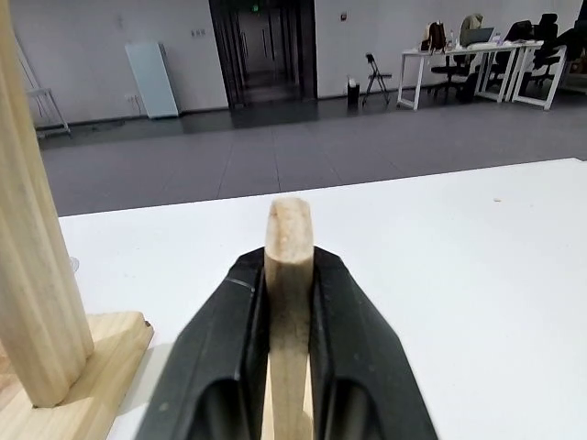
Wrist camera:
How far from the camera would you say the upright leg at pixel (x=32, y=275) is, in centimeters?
12.1 centimeters

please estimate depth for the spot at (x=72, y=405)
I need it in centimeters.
14.7 centimeters

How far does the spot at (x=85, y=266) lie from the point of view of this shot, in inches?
11.1 inches

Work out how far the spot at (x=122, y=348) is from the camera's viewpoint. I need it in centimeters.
17.7 centimeters

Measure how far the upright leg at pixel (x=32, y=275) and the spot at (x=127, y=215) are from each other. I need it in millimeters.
253 millimeters

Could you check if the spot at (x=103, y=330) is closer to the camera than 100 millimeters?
no

